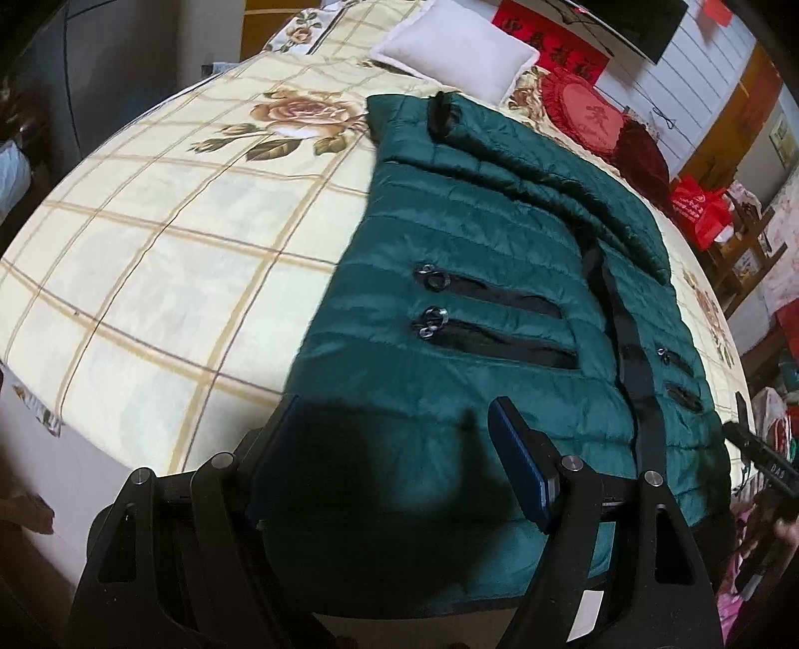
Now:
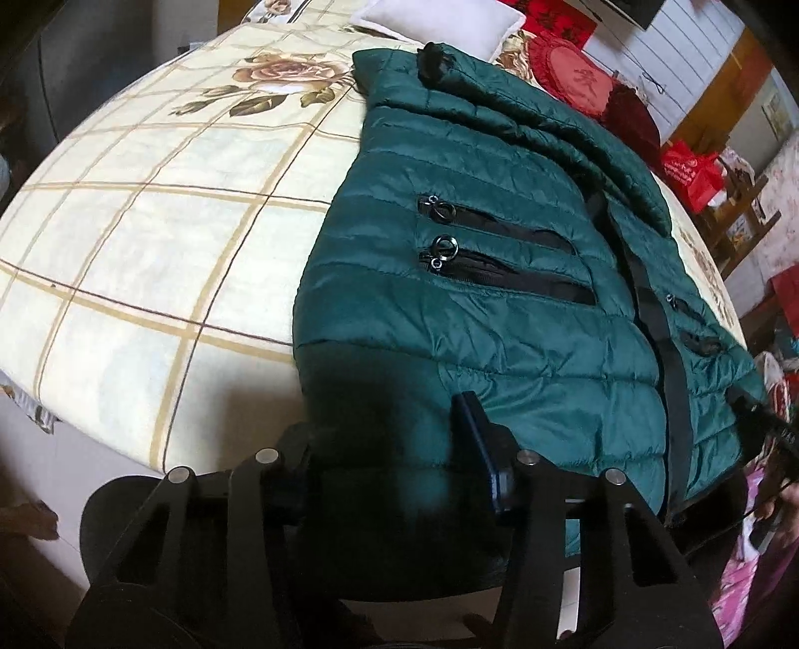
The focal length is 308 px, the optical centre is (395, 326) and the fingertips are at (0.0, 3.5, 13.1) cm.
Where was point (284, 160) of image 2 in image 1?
[295, 215]
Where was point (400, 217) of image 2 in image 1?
[396, 286]
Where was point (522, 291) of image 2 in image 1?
[504, 358]
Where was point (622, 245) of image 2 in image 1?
[612, 303]
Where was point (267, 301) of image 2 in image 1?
[273, 357]
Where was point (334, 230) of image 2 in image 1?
[334, 300]
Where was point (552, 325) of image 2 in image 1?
[530, 390]
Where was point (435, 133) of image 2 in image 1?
[438, 193]
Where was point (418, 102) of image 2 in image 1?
[425, 158]
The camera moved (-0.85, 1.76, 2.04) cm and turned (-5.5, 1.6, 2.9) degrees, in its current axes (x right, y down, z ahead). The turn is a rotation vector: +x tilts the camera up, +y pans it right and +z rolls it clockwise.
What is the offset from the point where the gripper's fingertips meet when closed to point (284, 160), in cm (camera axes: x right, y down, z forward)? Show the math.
Same point in image 1: (295, 215)
Lens distortion: too large to triangulate
Estimated depth ~ 19.7 cm
Right of the camera ~ -8.3 cm
Down from the camera ~ -12.6 cm
Offset = (right, down, depth) - fingertips = (-8.3, -12.6, 19.7) - (0.0, 3.5, 13.1) = (-8.3, -16.1, 6.6) cm
Would the fingertips close on that exact spot? no
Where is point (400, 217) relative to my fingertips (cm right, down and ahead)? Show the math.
Same point in image 1: (396, 286)
Lens distortion: too large to triangulate
Estimated depth ~ 15.6 cm
Right of the camera ~ 0.3 cm
Down from the camera ~ -5.7 cm
Offset = (right, down, depth) - fingertips = (0.3, -5.7, 15.6) - (0.0, 3.5, 13.1) = (0.3, -9.2, 2.5) cm
Would the fingertips close on that exact spot? no
